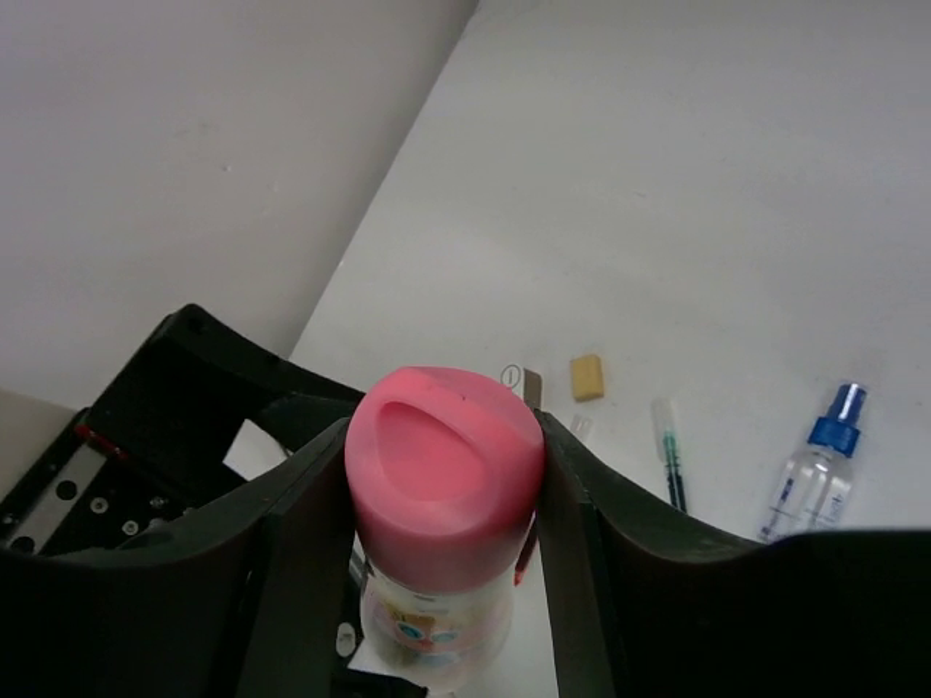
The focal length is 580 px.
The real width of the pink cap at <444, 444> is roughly 3.9 centimeters.
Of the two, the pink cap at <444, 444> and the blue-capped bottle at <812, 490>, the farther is the blue-capped bottle.
